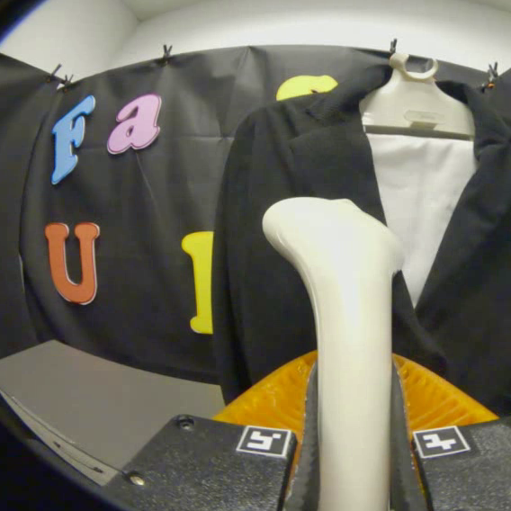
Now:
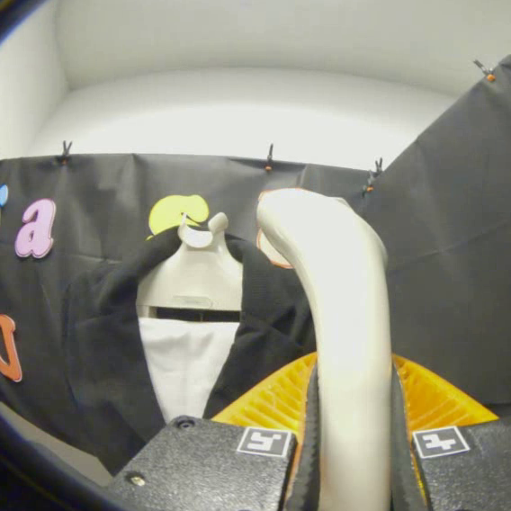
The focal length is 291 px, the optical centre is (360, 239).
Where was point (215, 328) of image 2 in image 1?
[453, 142]
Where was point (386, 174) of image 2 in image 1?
[507, 74]
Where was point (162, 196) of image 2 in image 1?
[288, 77]
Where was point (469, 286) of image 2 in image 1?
out of view
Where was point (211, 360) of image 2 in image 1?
[452, 172]
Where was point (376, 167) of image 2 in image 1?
[491, 70]
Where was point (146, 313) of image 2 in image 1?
[368, 131]
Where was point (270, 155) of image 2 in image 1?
[393, 48]
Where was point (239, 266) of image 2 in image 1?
[458, 100]
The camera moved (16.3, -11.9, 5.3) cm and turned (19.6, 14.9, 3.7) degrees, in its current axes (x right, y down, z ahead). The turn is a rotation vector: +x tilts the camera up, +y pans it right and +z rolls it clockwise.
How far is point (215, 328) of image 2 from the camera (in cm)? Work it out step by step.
Match in image 1: (453, 142)
Lens distortion: too large to triangulate
Depth ≈ 25.7 cm
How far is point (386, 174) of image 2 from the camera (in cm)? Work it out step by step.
Match in image 1: (507, 74)
Lens distortion: too large to triangulate
Depth ≈ 94.3 cm
